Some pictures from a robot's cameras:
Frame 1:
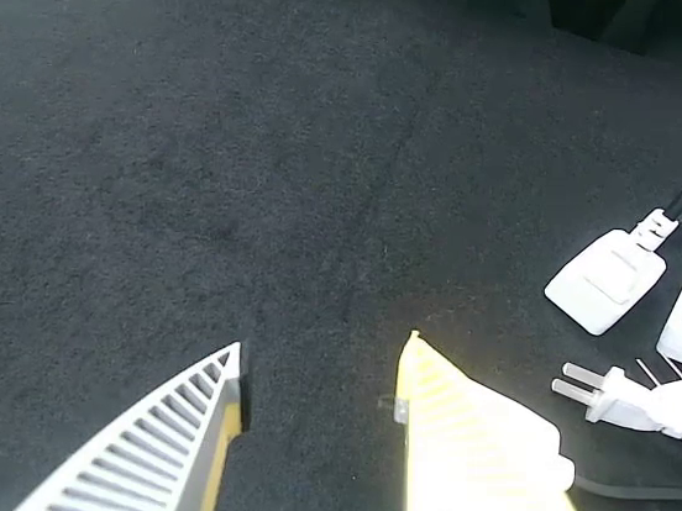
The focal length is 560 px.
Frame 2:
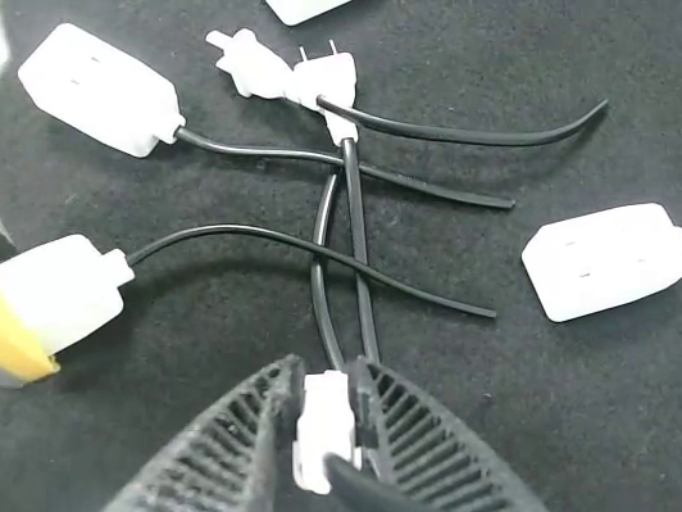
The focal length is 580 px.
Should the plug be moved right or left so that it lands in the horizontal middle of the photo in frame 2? right
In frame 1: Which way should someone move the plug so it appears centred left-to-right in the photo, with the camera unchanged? left
